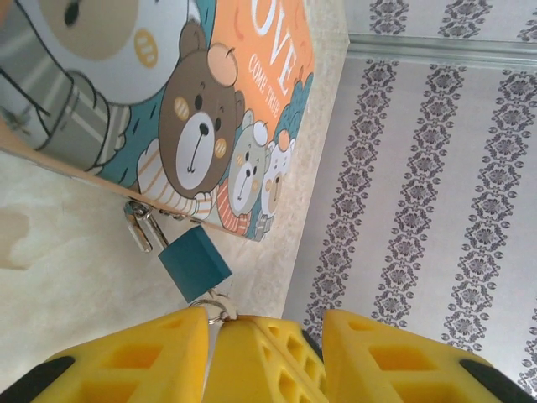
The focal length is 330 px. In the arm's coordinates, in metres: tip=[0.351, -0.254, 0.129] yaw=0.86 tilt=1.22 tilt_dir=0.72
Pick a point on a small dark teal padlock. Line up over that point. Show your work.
Small dark teal padlock: at (196, 268)
Going straight down, the gripper lands at: (150, 287)
Offset right in the picture ≈ 0.024 m
Offset up in the picture ≈ -0.012 m, ignoring height (the point only appears above the landing spot because of the viewpoint)
Picture right, in the arm's axes = (cos(yaw), sin(yaw)) = (cos(0.86), sin(0.86)) = (0.652, 0.758)
Picture up, in the arm's axes = (-sin(yaw), cos(yaw)) = (-0.758, 0.652)
Move = offset right × picture right + offset up × picture up = 0.024 × (0.652, 0.758) + (-0.012) × (-0.758, 0.652) = (0.025, 0.010) m
New position = tip + move = (0.351, -0.254) + (0.025, 0.010) = (0.376, -0.244) m
Length of the move = √(0.025² + 0.010²) = 0.027 m
Lined up to begin with (within 0.02 m)? 0.027 ≥ 0.02, so no
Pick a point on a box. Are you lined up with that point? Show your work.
Box: at (164, 102)
Going straight down, the gripper lands at: (150, 287)
Offset right in the picture ≈ 0.021 m
Offset up in the picture ≈ 0.054 m
Picture right, in the arm's axes = (cos(yaw), sin(yaw)) = (cos(0.86), sin(0.86)) = (0.652, 0.758)
Picture up, in the arm's axes = (-sin(yaw), cos(yaw)) = (-0.758, 0.652)
Move = offset right × picture right + offset up × picture up = 0.021 × (0.652, 0.758) + 0.054 × (-0.758, 0.652) = (-0.027, 0.051) m
New position = tip + move = (0.351, -0.254) + (-0.027, 0.051) = (0.324, -0.203) m
Length of the move = √((-0.027)² + 0.051²) = 0.058 m
Lined up (within 0.02 m)? 0.058 ≥ 0.02, so no
